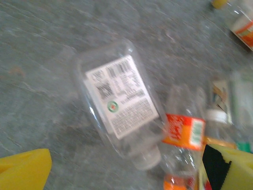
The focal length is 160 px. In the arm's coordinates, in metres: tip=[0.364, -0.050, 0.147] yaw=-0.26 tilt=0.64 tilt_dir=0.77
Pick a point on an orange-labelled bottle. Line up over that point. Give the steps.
Orange-labelled bottle: pixel (184, 132)
Going straight down, the gripper lands at: (93, 128)
Gap right in the image ≈ 0.110 m
Gap up in the image ≈ -0.006 m
Image right, in the arm's axes = (cos(yaw), sin(yaw)) = (cos(-0.26), sin(-0.26)) = (0.966, -0.257)
Image up, in the arm's axes = (-sin(yaw), cos(yaw)) = (0.257, 0.966)
Move = gap right × image right + gap up × image up = 0.110 × (0.966, -0.257) + (-0.006) × (0.257, 0.966) = (0.105, -0.034) m
Target = tip + move = (0.364, -0.050) + (0.105, -0.034) = (0.469, -0.084) m
Distance to move = √(0.105² + (-0.034)²) = 0.110 m
Lined up to begin with (within 0.02 m)? 0.110 ≥ 0.02, so no
